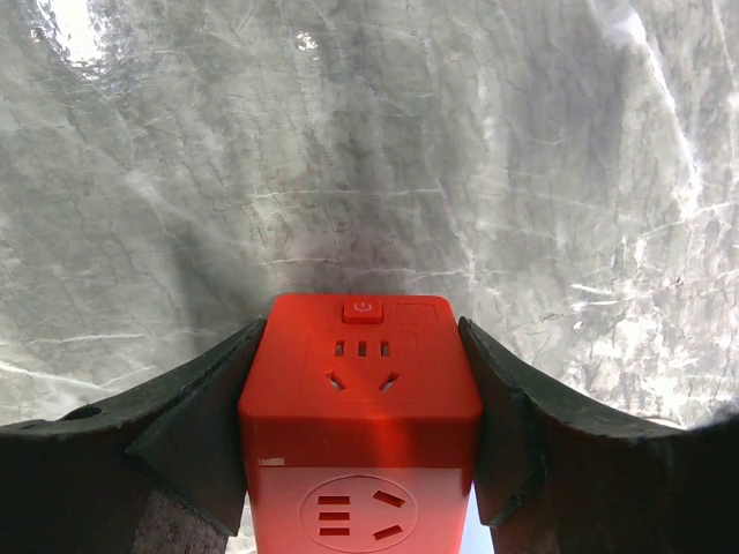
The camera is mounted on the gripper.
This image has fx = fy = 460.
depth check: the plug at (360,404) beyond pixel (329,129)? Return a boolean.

false

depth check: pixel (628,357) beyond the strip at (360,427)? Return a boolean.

true

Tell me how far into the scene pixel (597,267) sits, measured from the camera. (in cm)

I'd estimate 19.8 cm.

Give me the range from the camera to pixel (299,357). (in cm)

That's 12.1 cm.

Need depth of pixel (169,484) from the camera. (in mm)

I'd estimate 80 mm.

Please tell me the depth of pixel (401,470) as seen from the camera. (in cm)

10.8 cm.

